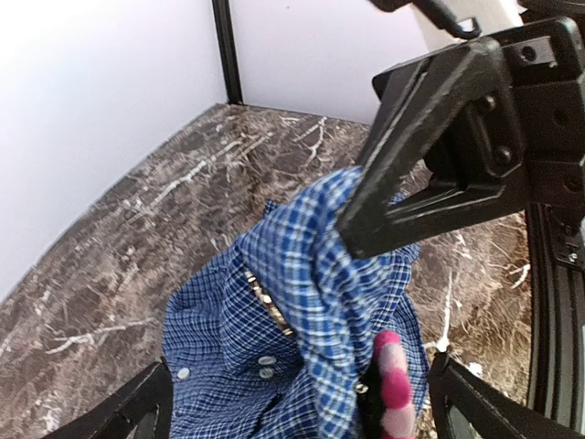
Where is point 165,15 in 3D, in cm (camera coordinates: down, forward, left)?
(-41.8, 52.0, 25.2)

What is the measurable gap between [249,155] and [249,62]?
1.029 ft

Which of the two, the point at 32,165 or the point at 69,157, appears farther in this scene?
the point at 69,157

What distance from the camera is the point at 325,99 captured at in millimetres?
682

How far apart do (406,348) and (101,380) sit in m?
0.334

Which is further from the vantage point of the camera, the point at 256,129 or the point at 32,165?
the point at 256,129

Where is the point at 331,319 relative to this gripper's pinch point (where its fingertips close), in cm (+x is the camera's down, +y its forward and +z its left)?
(-2.0, 0.8, -1.2)

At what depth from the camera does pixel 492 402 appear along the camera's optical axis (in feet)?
0.194

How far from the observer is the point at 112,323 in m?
0.333

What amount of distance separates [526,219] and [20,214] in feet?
2.647

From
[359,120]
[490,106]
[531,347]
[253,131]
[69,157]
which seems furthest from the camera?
[359,120]

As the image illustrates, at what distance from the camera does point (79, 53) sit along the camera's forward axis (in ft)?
1.295

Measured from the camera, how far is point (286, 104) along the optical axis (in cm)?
74.5

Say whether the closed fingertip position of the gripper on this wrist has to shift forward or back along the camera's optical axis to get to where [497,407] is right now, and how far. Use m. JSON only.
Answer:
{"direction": "back", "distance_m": 0.036}

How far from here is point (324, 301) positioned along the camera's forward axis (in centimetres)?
9.8

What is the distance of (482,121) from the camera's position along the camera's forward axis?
0.310 feet

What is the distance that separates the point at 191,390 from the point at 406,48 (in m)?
0.633

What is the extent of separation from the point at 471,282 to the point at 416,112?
33.0cm

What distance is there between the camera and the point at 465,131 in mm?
98

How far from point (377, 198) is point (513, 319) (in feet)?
1.106

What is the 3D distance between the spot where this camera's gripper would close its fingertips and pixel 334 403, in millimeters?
18

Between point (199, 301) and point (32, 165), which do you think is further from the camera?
point (32, 165)

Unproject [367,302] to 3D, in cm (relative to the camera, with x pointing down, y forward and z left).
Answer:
(2.9, 10.2, -2.7)

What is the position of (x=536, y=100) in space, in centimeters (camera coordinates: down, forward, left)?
(-4.2, 8.2, -8.9)

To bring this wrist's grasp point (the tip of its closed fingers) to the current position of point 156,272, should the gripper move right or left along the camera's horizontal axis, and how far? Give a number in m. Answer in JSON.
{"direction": "left", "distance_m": 0.176}

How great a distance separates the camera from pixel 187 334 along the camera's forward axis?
0.930 ft

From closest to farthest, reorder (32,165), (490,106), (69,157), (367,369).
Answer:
(490,106) → (367,369) → (32,165) → (69,157)
